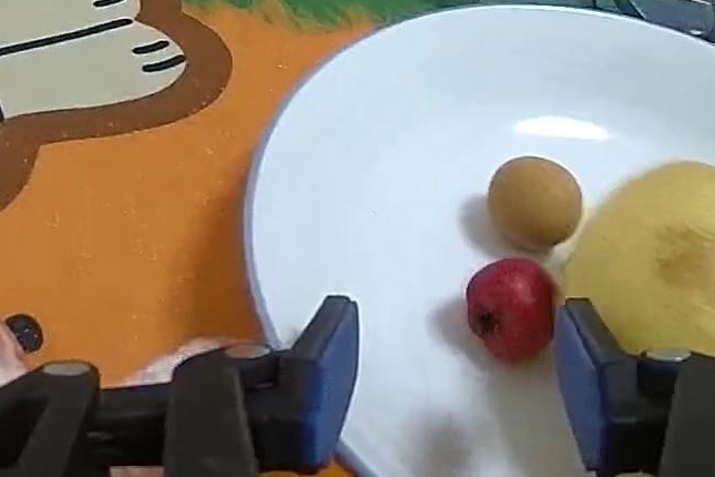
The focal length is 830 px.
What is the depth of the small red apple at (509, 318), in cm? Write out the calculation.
True size ≈ 2.6 cm
Endpoints: (509, 257), (509, 362)
Apparent size = 362 − 257 = 105 px
Distance from the camera = focal length × true size / apparent size = 830 × 2.6 / 105 = 20.6 cm
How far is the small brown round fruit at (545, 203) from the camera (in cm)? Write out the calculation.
True size ≈ 2.7 cm
Endpoints: (487, 203), (582, 203)
Apparent size = 582 − 487 = 95 px
Distance from the camera = focal length × true size / apparent size = 830 × 2.7 / 95 = 23.6 cm
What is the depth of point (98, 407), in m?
0.089
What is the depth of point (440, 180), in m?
0.242
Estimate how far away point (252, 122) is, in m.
0.269
